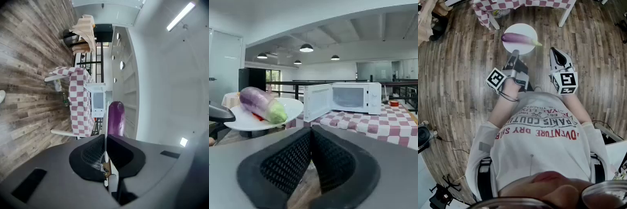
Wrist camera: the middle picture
which one is more distant the counter at (408,121) or the microwave at (352,98)
the microwave
which one is more distant point (312,100) or point (266,35)
point (266,35)
which one is more distant point (254,9) or point (244,2)
point (254,9)
which one is more distant point (292,152) or point (247,58)
point (247,58)
How far from the camera would you say point (227,88) is?
9.4 feet
How far off is the microwave at (352,98) from the counter at (408,121)?
1.6 feet
